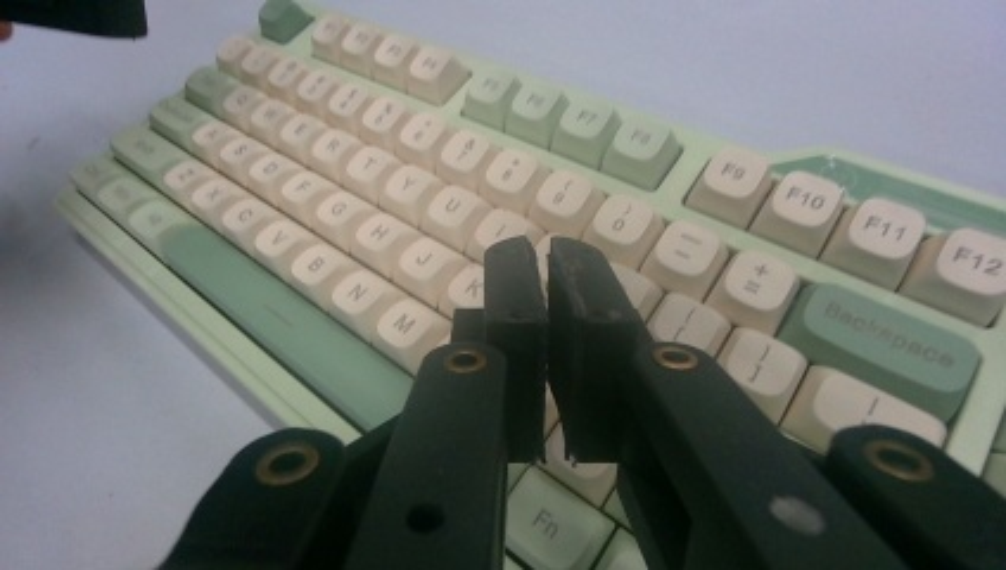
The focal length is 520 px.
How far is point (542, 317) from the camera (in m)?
0.080
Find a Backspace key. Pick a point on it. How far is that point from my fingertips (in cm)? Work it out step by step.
Where the fingertips would meet: pixel (543, 315), depth ≈ 11.2 cm
Backspace key: pixel (881, 333), depth ≈ 11.3 cm
Ahead = object depth - fingertip depth = 11.3 - 11.2 = 0.1 cm
Right of the fingertips ≈ 7.5 cm
Down from the fingertips ≈ 0.4 cm
Distance = √(ahead² + right² + down²) = √(0.1² + 7.5² + 0.4²) = 7.5 cm
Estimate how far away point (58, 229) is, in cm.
22.5
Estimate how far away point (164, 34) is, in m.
0.308
